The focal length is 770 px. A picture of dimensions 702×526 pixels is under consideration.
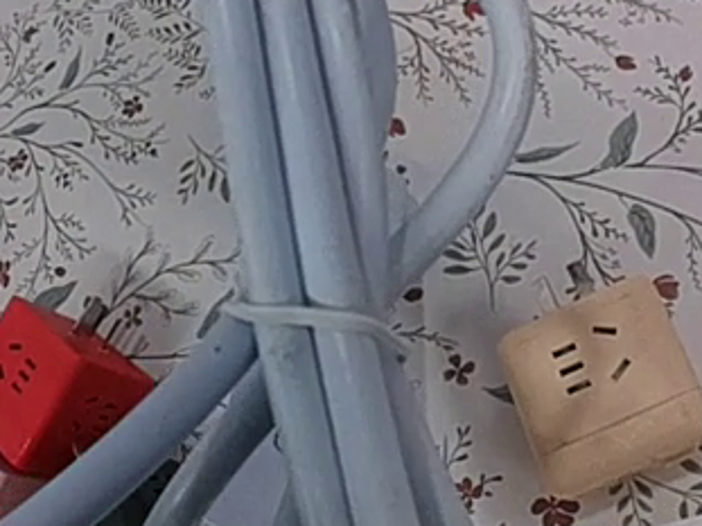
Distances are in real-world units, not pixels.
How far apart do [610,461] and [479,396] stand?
0.084 meters

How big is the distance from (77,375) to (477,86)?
218 millimetres

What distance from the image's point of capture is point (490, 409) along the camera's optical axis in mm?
297

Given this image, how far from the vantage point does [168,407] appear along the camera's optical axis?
89 millimetres

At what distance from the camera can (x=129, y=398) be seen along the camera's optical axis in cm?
34.1

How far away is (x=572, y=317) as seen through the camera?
0.241 meters

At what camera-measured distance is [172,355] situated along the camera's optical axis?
360 millimetres

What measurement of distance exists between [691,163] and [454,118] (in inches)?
4.28

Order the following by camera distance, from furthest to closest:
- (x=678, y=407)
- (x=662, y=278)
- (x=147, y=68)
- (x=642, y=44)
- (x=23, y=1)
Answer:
(x=23, y=1)
(x=147, y=68)
(x=642, y=44)
(x=662, y=278)
(x=678, y=407)

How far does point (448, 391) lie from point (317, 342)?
225 mm

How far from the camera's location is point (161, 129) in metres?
0.411

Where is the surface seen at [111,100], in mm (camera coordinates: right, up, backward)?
(-141, 96, -434)

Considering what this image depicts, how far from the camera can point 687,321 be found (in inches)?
10.96

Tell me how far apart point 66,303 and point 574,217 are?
0.262 metres

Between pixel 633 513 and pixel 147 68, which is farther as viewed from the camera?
pixel 147 68

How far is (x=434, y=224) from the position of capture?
10.9 cm

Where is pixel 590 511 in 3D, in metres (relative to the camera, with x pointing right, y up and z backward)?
(0.090, -0.093, -0.270)

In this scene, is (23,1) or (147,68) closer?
(147,68)

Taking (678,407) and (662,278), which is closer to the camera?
(678,407)

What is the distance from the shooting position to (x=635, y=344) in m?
0.230

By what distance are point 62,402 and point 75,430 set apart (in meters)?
0.020

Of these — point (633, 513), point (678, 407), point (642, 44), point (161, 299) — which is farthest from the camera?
point (161, 299)

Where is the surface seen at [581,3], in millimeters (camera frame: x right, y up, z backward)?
(110, 121, -339)
